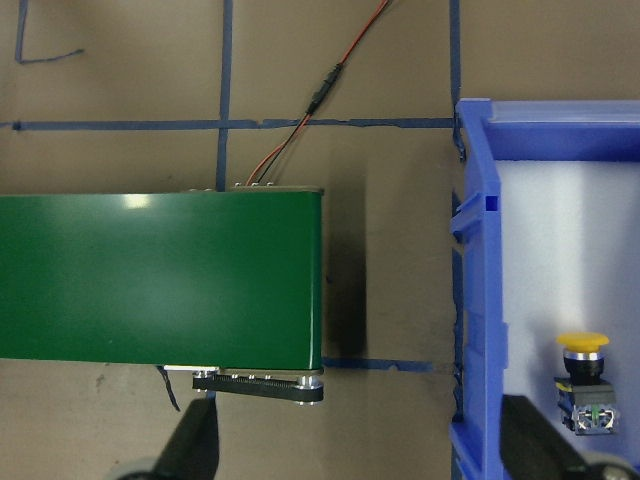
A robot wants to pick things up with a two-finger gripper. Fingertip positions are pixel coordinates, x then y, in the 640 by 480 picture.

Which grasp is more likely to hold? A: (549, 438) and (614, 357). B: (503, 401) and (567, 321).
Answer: A

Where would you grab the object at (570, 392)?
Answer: [[539, 383], [613, 378]]

